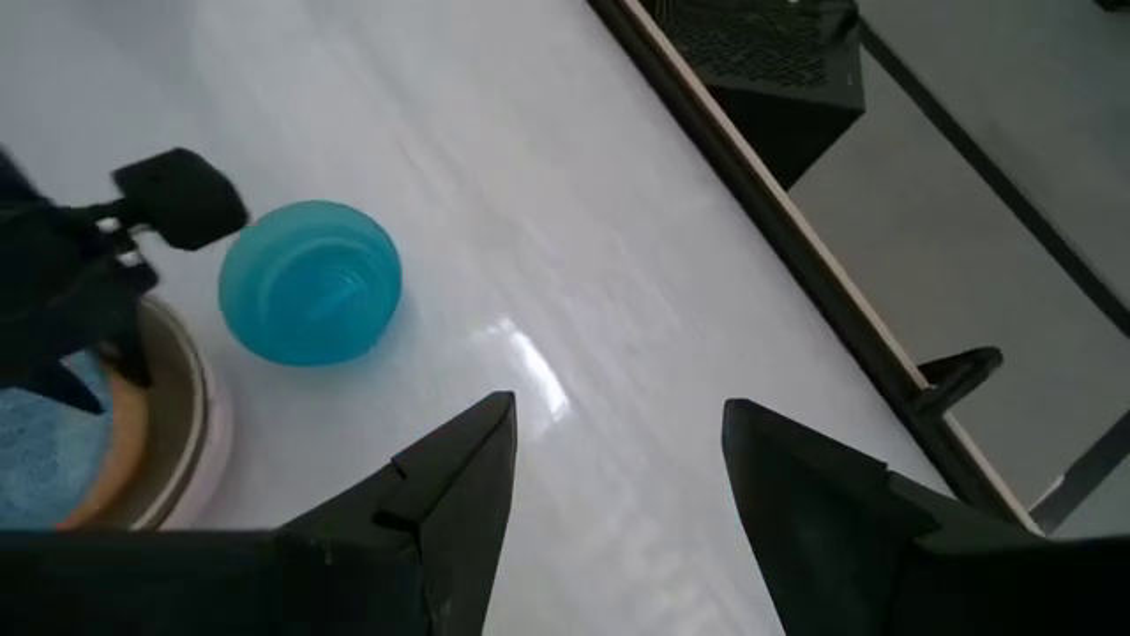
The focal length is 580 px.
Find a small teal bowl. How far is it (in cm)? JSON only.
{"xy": [313, 280], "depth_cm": 42.1}
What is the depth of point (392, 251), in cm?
42.9
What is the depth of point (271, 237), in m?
0.405
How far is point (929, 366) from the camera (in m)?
0.477
